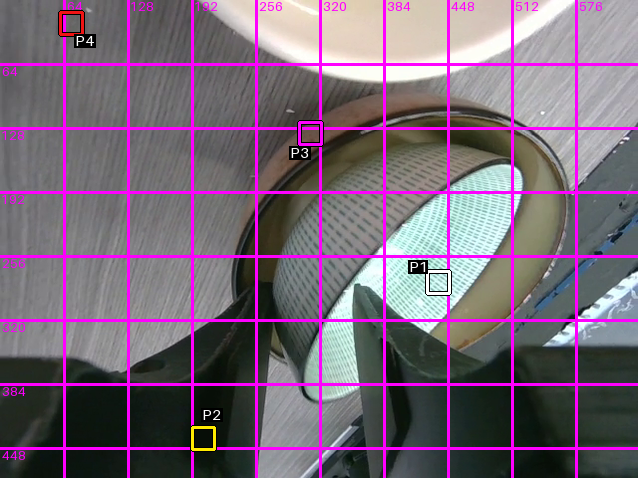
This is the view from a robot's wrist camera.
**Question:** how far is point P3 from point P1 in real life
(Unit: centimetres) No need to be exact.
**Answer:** Measured point to point, point P1 and point P3 are 10 centimetres apart.

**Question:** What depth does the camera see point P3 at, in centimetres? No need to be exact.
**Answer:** Seen from the camera, point P3 lies at a depth of 12 centimetres.

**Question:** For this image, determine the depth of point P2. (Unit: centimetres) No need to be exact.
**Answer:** The camera is separated from point P2 by 6 centimetres.

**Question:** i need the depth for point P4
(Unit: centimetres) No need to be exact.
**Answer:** Along the camera's viewing axis, point P4 is 13 centimetres out.

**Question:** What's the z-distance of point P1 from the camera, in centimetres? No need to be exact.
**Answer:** The distance between the lens and point P1 is 19 centimetres.

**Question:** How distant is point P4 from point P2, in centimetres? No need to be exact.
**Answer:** In the real scene, point P2 and point P4 are separated by 14 centimetres, point to point.

